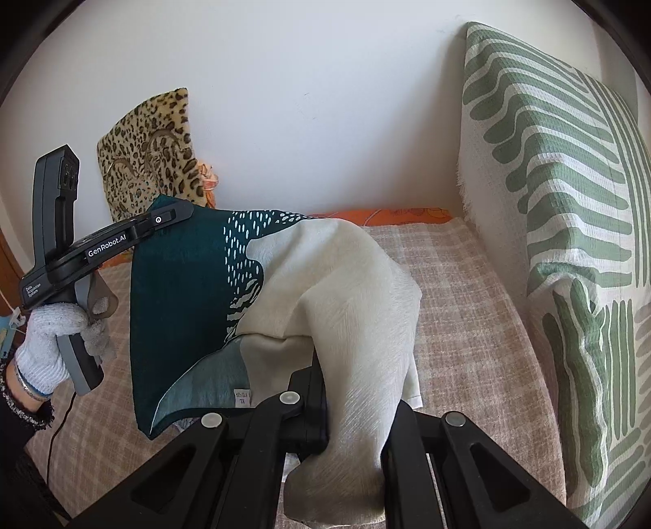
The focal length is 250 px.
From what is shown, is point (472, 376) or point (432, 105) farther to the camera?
point (432, 105)

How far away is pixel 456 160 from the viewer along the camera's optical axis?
43.7cm

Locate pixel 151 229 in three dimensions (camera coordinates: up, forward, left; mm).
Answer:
(44, 168, 148)

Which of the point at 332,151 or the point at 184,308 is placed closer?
the point at 184,308

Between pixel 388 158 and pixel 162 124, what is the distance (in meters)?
0.478

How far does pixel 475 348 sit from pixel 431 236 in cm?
20.7

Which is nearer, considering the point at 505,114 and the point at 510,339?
the point at 510,339

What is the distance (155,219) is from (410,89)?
0.476 metres

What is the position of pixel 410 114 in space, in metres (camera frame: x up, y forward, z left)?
(0.330, 0.391, -0.162)

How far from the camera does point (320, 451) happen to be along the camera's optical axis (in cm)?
6.7

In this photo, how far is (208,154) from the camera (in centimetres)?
46.3

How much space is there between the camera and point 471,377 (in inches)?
8.00

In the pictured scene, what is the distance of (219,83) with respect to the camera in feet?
1.161

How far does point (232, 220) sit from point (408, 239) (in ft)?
0.881

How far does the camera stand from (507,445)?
0.143 m

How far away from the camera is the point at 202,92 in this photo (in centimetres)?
36.2

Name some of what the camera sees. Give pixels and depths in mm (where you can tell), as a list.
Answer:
- bedspread (459,309): 264 mm
- cloth (326,293)

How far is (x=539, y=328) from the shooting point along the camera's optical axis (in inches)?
9.55
